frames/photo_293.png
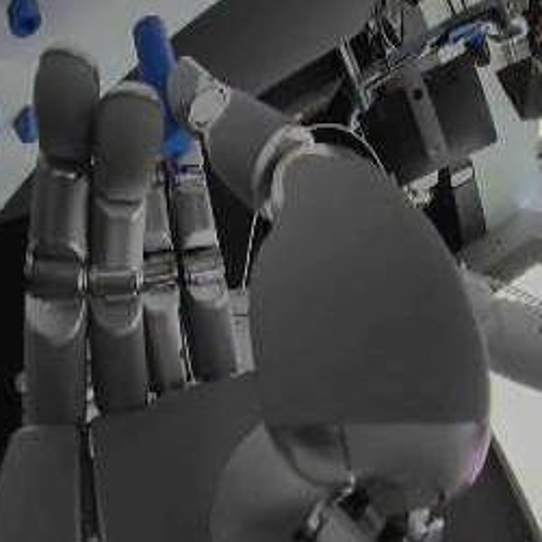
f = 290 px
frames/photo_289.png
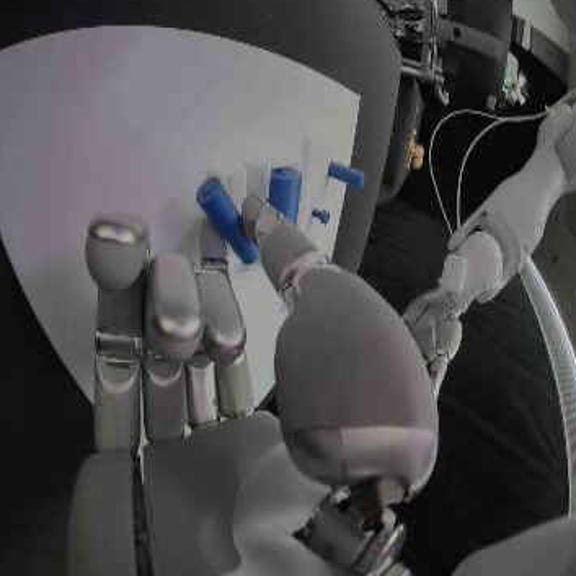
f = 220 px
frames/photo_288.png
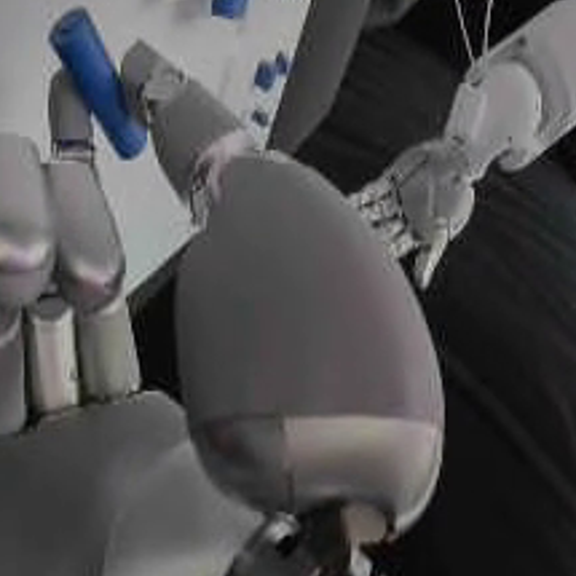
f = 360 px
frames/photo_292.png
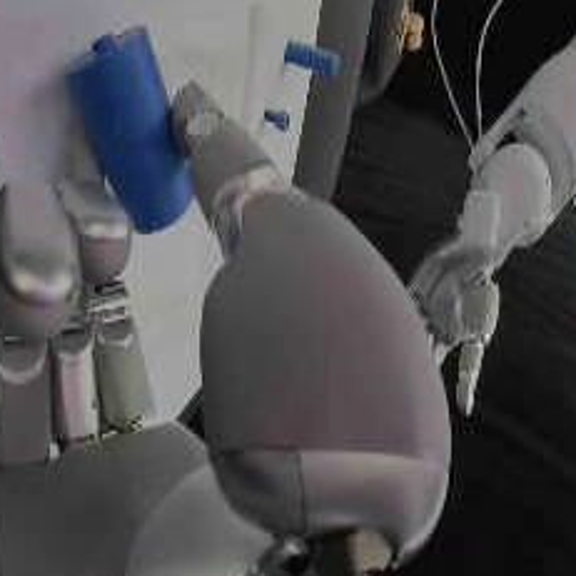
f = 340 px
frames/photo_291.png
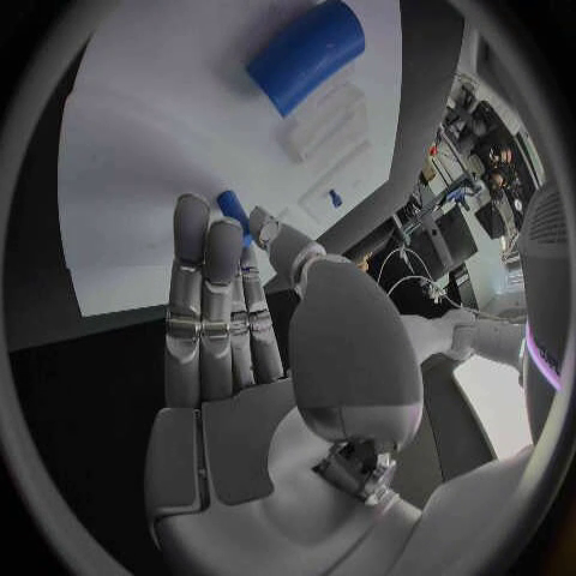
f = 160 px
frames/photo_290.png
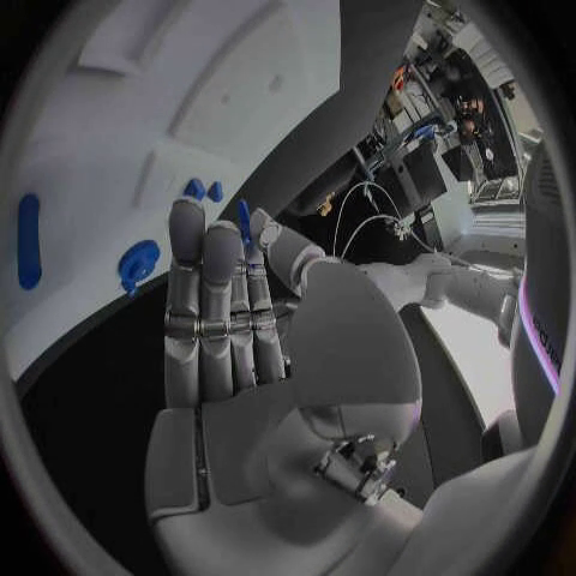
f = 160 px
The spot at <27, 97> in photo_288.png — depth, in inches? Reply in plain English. The distance between the lens and the spot at <27, 97> in photo_288.png is 5.1 in.
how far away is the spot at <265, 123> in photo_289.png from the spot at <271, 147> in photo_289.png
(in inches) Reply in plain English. As the crow flies, the spot at <271, 147> in photo_289.png to the spot at <265, 123> in photo_289.png is 0.7 in.
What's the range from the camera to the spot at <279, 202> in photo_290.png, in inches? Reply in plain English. The camera depth at the spot at <279, 202> in photo_290.png is 21.0 in.
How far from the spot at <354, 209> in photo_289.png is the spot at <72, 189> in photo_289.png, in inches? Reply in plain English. The direct distance between the spot at <72, 189> in photo_289.png and the spot at <354, 209> in photo_289.png works out to 19.3 in.
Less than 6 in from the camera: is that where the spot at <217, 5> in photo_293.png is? Nope
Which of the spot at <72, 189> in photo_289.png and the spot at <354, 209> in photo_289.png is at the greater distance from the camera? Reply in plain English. Between the spot at <72, 189> in photo_289.png and the spot at <354, 209> in photo_289.png, the more distant from the lens is the spot at <354, 209> in photo_289.png.
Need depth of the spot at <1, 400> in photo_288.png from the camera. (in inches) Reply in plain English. The camera depth at the spot at <1, 400> in photo_288.png is 2.8 in.
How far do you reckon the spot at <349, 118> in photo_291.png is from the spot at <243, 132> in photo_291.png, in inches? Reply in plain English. The 3D distance between the spot at <349, 118> in photo_291.png and the spot at <243, 132> in photo_291.png comes to 4.1 in.
